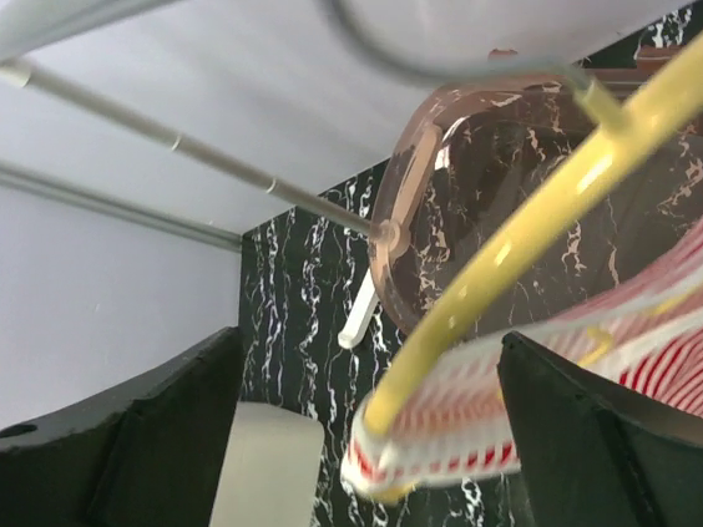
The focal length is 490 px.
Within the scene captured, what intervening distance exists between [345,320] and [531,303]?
13.00 inches

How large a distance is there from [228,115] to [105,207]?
1.196ft

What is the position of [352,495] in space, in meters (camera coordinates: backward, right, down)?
(-0.727, 0.001, 0.352)

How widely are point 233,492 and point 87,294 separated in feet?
1.477

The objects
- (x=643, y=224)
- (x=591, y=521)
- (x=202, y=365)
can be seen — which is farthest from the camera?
(x=643, y=224)

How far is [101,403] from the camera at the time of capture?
92 millimetres

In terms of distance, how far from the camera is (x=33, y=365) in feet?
2.610

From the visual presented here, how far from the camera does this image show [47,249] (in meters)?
0.854

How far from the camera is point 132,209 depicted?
3.172 feet

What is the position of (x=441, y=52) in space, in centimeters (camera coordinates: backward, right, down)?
(-62.1, 11.5, -26.7)

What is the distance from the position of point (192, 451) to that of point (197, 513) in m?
0.016

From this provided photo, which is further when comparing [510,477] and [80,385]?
[80,385]

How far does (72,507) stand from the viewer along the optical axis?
6.8 cm

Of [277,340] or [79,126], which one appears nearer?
[79,126]

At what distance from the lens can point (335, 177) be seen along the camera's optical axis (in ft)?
3.005

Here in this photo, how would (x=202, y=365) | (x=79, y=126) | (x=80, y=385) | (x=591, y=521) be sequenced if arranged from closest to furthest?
(x=591, y=521) → (x=202, y=365) → (x=79, y=126) → (x=80, y=385)

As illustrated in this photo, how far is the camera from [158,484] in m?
0.094

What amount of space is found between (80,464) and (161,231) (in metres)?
1.010

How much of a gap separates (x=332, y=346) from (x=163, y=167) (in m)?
0.422

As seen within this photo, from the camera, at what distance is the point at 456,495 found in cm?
60.8

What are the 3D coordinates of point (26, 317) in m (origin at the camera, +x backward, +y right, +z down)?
(-0.806, -0.527, 0.087)

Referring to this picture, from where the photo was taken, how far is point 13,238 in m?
0.822

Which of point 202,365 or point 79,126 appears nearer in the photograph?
point 202,365
